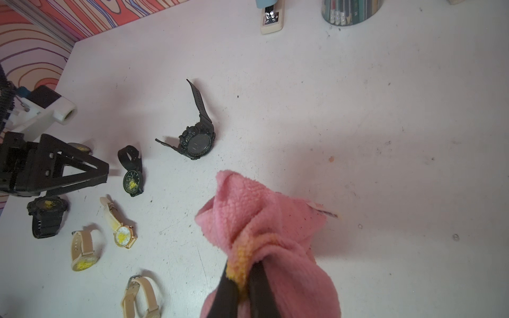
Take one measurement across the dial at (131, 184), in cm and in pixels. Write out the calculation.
True size ≈ 3.9 cm
Edges: (131, 170), (131, 193)
Size in pixels = 193 - 170 = 23 px
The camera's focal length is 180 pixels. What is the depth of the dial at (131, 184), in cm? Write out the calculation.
Depth = focal length * true size / size in pixels = 180 * 3.9 / 23 = 30.5 cm
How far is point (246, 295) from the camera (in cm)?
6.8
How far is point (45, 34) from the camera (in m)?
0.576
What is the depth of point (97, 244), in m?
0.319
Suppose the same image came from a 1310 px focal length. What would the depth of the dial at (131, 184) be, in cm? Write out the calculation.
Depth = focal length * true size / size in pixels = 1310 * 3.9 / 23 = 222.1 cm
